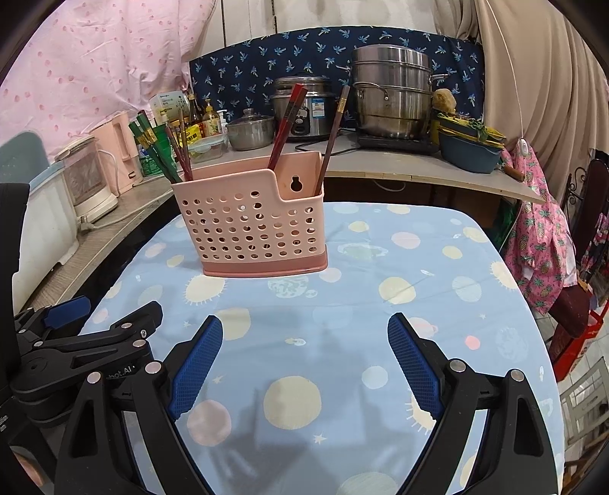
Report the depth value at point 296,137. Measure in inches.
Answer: roughly 31.0 inches
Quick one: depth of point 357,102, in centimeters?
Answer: roughly 66.1 centimeters
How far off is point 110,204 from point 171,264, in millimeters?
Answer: roughly 307 millimeters
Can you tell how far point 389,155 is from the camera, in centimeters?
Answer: roughly 65.1 centimeters
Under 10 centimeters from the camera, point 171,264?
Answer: no
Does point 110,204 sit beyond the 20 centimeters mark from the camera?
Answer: yes
